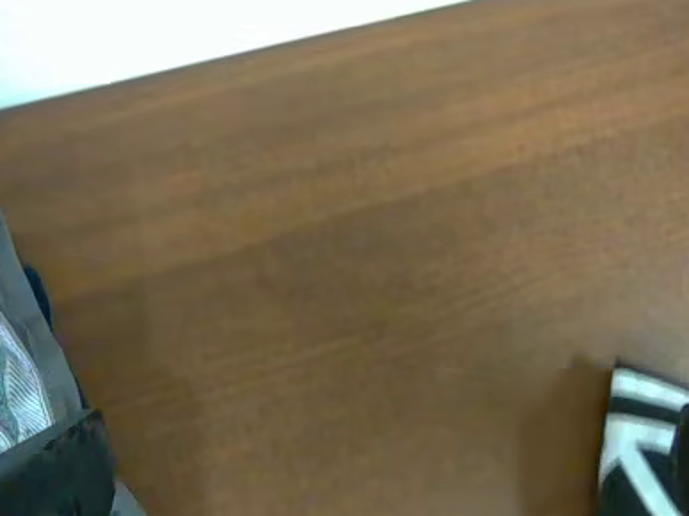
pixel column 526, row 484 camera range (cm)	36
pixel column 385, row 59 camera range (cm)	45
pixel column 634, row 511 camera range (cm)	35
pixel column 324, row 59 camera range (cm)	45
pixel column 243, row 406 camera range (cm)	38
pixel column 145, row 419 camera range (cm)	37
